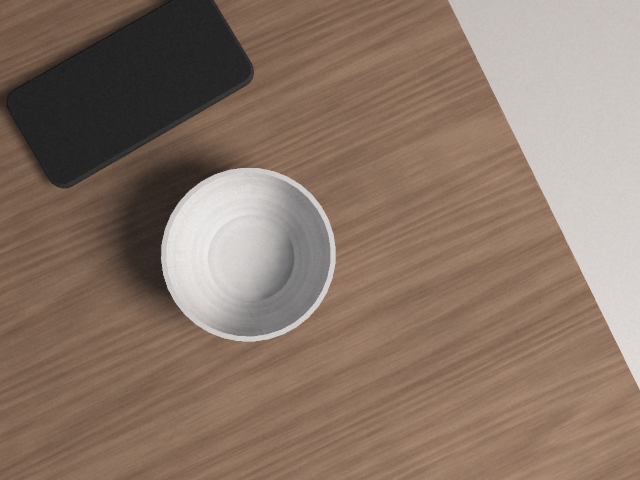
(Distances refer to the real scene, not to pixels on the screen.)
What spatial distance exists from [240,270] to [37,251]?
0.129 meters

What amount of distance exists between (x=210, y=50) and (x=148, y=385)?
217mm

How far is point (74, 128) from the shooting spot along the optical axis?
60.4cm

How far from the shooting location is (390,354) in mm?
606

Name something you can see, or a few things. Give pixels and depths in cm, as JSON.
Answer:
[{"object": "bowl", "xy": [248, 254], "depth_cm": 60.4}]

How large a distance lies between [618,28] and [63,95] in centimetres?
123.1

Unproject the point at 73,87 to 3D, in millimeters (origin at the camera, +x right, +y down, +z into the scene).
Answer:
(-157, -97, 606)

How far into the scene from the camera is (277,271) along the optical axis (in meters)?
0.604

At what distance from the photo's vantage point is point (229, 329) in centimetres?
57.4

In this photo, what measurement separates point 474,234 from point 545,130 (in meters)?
1.027

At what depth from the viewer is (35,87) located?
0.605 m

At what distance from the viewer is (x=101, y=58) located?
1.994ft

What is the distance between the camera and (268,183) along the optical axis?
23.01 inches

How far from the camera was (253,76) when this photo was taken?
0.618 metres

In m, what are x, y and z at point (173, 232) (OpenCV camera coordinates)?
(-0.088, -0.005, 0.575)
